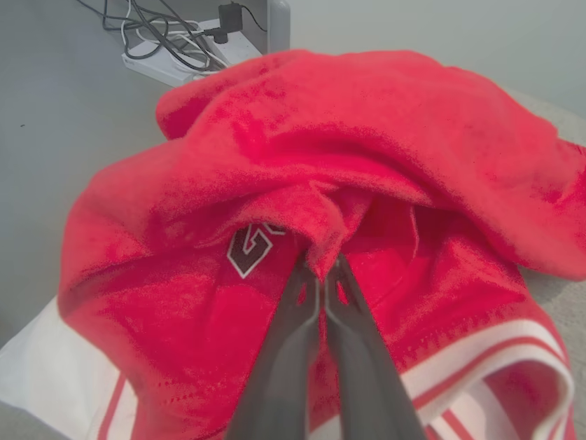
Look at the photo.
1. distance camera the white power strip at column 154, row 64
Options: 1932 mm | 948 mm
948 mm
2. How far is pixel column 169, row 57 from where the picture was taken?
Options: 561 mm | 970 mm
970 mm
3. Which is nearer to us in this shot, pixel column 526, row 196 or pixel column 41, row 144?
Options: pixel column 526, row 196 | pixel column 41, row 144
pixel column 526, row 196
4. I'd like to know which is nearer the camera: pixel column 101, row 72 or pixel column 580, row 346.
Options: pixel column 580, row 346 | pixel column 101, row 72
pixel column 580, row 346
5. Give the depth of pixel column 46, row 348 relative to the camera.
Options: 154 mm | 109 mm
154 mm
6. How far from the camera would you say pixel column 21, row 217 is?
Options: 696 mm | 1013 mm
696 mm
